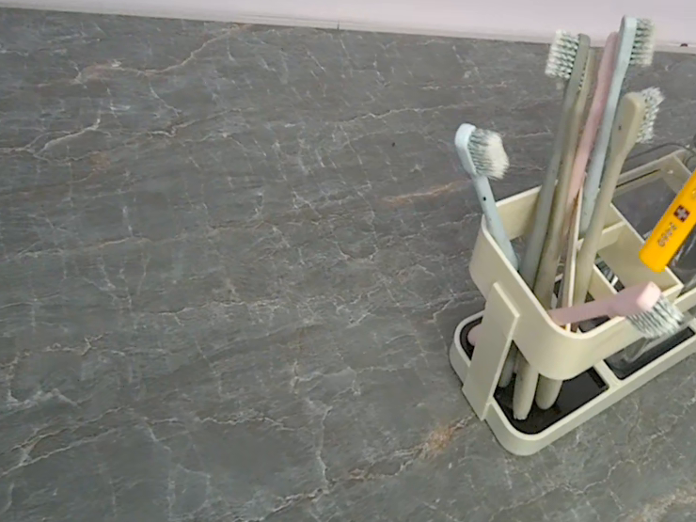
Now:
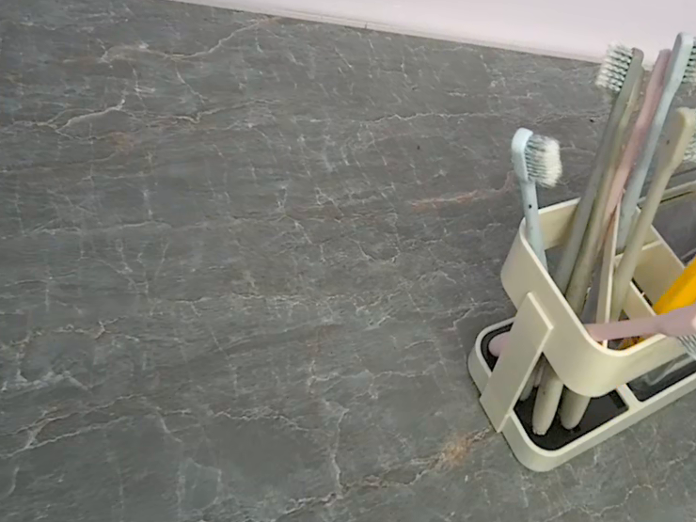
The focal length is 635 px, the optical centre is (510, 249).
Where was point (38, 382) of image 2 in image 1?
[28, 401]
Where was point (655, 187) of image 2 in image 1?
[610, 171]
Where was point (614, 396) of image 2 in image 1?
[592, 375]
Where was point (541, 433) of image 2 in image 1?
[522, 417]
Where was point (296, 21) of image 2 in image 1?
[267, 27]
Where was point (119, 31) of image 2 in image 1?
[92, 51]
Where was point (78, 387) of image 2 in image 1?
[67, 403]
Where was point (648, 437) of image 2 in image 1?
[630, 414]
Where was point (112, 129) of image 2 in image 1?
[89, 149]
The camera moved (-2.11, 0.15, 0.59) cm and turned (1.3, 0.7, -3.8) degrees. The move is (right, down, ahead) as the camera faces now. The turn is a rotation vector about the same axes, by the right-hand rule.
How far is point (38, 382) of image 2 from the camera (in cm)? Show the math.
In image 1: (28, 401)
Lens distortion: small, but non-square pixels can throw off triangulation
Estimated depth ≈ 30.4 cm
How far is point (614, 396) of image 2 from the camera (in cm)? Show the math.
In image 1: (592, 375)
Lens distortion: small, but non-square pixels can throw off triangulation
Estimated depth ≈ 37.2 cm
